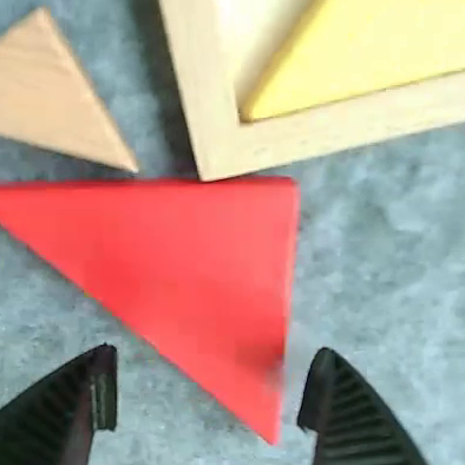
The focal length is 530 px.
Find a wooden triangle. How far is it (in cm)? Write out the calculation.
Location: (28, 95)
Edge pixels: (20, 141), (52, 19)
Size in the image = √((52 - 20)² + (141 - 19)²) = 126 px
True size ≈ 2.3 cm
Depth = focal length × true size / size in the image = 530 × 2.3 / 126 = 9.7 cm
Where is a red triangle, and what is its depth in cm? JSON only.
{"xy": [176, 261], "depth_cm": 11.7}
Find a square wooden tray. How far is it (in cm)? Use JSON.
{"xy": [353, 123], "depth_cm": 10.2}
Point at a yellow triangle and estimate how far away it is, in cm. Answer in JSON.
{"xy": [400, 37], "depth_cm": 9.4}
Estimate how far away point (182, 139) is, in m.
0.113
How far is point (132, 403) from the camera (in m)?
0.144
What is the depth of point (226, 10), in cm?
9.9
